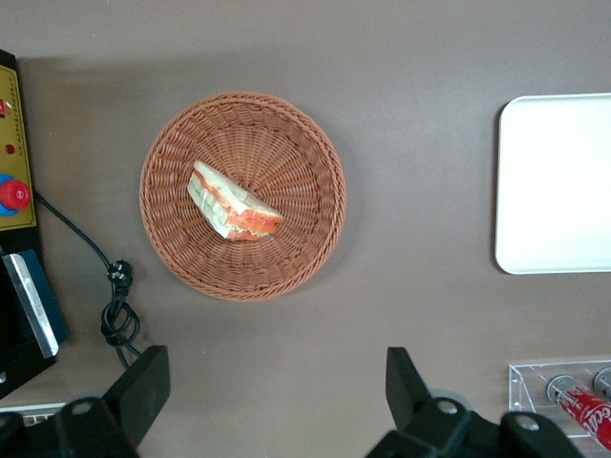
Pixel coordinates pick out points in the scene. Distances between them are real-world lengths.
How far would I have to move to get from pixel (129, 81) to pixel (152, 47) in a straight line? 2.4 in
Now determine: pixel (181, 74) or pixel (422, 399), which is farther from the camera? pixel (181, 74)
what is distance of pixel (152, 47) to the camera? 21.6 in
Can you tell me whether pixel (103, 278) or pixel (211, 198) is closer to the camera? pixel (211, 198)
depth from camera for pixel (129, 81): 21.8 in
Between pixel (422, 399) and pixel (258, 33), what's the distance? 22.1 in
